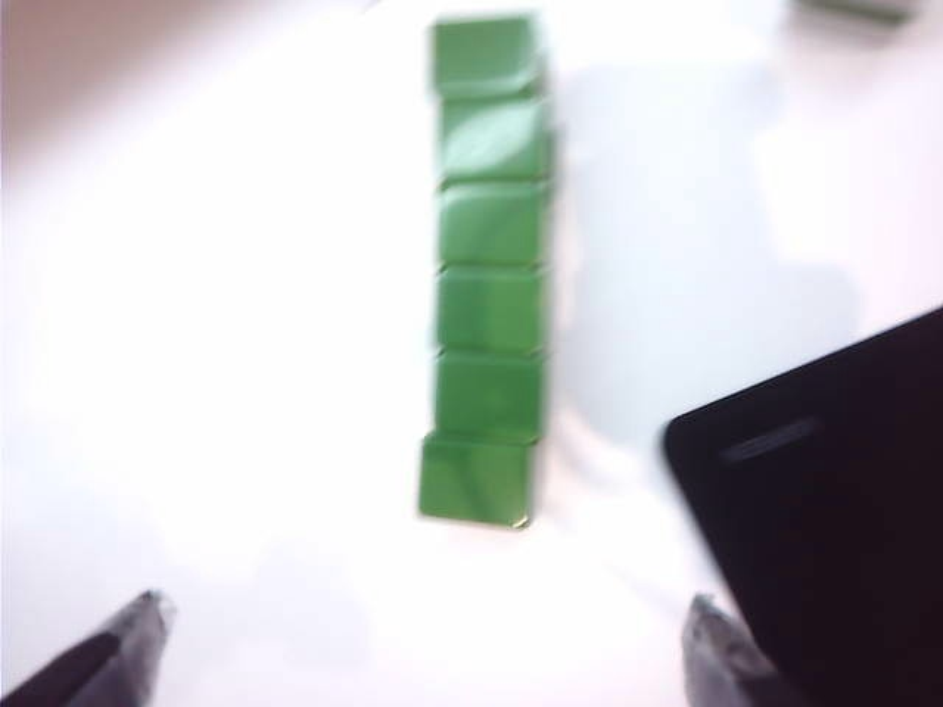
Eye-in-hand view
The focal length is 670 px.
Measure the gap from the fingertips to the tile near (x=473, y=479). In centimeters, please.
15.5 cm from the fingertips.

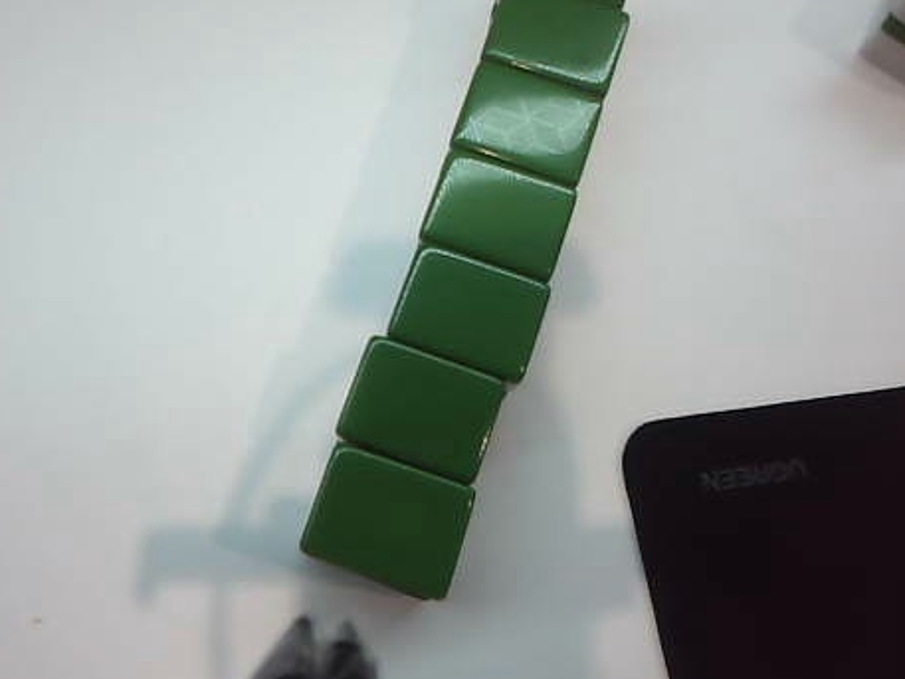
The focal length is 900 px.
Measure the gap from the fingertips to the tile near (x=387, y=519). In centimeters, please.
16.3 cm from the fingertips.

